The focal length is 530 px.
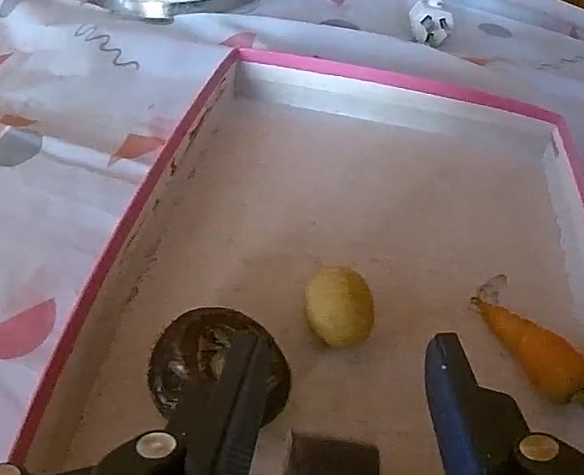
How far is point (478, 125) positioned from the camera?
0.897 feet

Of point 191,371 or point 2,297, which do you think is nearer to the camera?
point 191,371

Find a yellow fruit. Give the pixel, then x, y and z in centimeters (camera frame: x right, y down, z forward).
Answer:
(341, 306), at (1.6, 2.3, 17.6)

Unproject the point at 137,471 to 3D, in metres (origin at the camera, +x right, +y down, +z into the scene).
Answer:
(-0.025, 0.037, 0.076)

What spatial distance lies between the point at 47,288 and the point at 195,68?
0.547 feet

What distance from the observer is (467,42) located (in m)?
0.37

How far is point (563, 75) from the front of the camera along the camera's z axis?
0.33 metres

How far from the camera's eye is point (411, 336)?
0.632ft

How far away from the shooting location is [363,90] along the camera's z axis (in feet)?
0.90

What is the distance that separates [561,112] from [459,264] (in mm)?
171

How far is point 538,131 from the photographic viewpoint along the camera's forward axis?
26.2 cm

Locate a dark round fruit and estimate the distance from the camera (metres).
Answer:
(200, 360), 0.154 metres

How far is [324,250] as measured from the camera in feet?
0.71

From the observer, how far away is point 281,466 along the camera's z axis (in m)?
0.16

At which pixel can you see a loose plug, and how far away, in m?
(430, 22), 0.355 m

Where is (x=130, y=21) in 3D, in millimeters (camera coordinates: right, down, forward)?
(-120, -153, 344)

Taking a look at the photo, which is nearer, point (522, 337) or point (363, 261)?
point (522, 337)

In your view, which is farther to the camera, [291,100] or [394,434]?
[291,100]

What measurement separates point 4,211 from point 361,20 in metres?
0.29

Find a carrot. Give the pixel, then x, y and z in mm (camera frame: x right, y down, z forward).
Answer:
(537,351), at (88, 43, 173)

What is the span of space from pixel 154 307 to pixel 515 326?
13.6 cm
